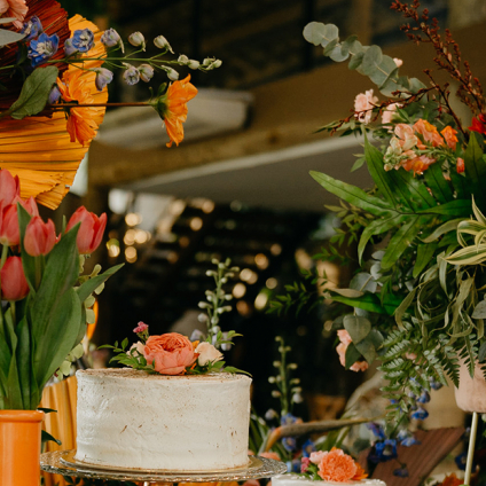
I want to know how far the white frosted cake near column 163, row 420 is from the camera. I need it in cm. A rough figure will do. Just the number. 156
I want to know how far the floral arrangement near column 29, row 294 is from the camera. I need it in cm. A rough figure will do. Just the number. 133
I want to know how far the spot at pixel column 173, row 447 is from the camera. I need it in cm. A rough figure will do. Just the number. 156
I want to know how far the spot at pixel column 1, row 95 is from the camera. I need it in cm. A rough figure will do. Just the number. 145
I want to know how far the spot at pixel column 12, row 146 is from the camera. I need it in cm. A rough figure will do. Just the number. 150
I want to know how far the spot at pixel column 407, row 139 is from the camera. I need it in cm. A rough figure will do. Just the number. 171
